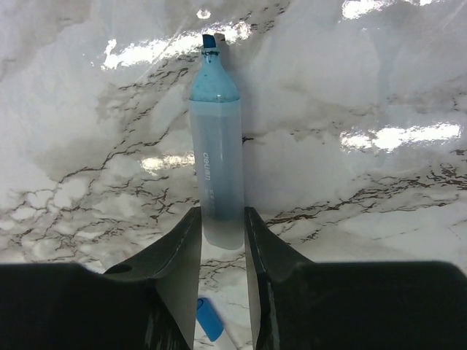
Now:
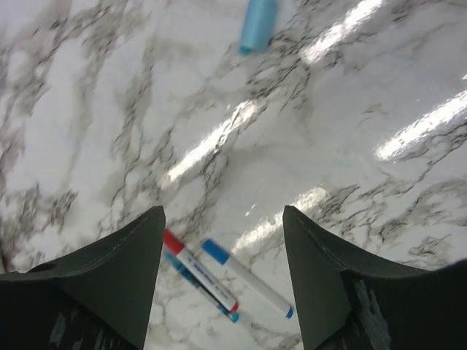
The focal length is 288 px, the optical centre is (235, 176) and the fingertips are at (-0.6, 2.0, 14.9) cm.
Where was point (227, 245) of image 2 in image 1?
[229, 317]
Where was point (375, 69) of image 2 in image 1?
out of view
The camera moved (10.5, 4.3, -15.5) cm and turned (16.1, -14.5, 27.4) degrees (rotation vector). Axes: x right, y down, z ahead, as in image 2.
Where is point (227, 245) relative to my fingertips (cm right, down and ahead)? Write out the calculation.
In image 1: (229, 317)
Lens distortion: small
With the camera's turn undone = (229, 317) rotated by (-16.1, 14.5, -27.4) degrees = (416, 410)
Disparity in x = 416 − 227 = 189 px
Pixels from centre = 416 − 235 = 181 px
Depth = (focal length × move right − pixels from centre × move ahead) / disparity = (288 × 10.5 − 181 × (-15.5)) / 189 = (3024 − (-2805.5)) / 189 = 5829.5 / 189 = 30.8 cm
Right of the camera = (x − centre x) × depth / focal length = (227 − 235) × 30.8 / 288 = -0.9 cm
Down from the camera = (y − centre y) × depth / focal length = (245 − 176) × 30.8 / 288 = 7.4 cm
Offset = (right, down, depth) − fingertips = (-0.9, 7.4, 30.8) − (-0.6, 2.0, 14.9) = (-0.3, 5.4, 15.9) cm
Would the fingertips close on that exact spot? no
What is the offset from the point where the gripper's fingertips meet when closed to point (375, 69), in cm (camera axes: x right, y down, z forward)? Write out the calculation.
In image 1: out of view, so can't triangulate
Estimated depth ≈ 22.2 cm
Right of the camera ≈ 10.9 cm
Down from the camera ≈ -8.4 cm
Offset = (right, down, depth) − fingertips = (10.9, -8.4, 22.2) − (-0.6, 2.0, 14.9) = (11.5, -10.4, 7.3) cm
Would the fingertips close on that exact spot? no
